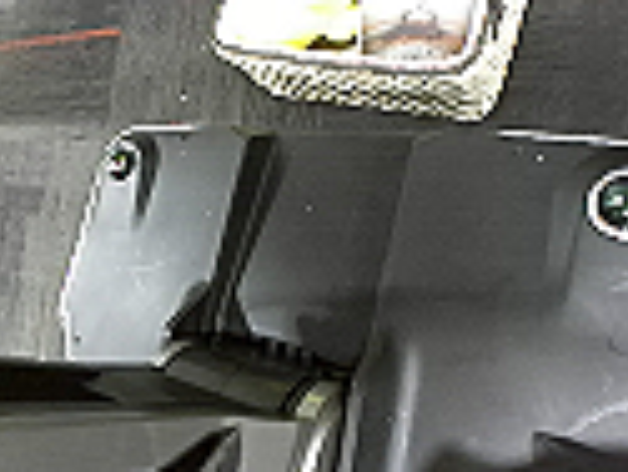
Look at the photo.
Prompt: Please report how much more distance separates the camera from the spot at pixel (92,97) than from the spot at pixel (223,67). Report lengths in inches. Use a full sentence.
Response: The extra depth of the spot at pixel (92,97) over the spot at pixel (223,67) is 6.0 inches.

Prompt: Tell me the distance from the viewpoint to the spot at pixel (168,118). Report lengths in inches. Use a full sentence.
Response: Along the camera's viewing axis, the spot at pixel (168,118) is 35.5 inches out.

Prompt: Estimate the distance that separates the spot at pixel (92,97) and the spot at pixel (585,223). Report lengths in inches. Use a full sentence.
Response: Between the spot at pixel (92,97) and the spot at pixel (585,223), the distance is 40.3 inches.

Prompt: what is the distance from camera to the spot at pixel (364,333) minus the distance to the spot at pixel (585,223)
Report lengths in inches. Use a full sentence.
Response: In this image, the spot at pixel (364,333) is behind the spot at pixel (585,223) by roughly 2.9 inches.

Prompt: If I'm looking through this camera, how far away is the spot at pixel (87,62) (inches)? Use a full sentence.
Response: The camera's distance to the spot at pixel (87,62) comes out to 40.2 inches.

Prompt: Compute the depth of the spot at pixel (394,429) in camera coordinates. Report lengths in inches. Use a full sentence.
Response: Measured from the camera, the spot at pixel (394,429) is 14.5 inches away.

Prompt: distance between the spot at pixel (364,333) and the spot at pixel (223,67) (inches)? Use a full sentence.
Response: The direct distance between the spot at pixel (364,333) and the spot at pixel (223,67) works out to 25.4 inches.

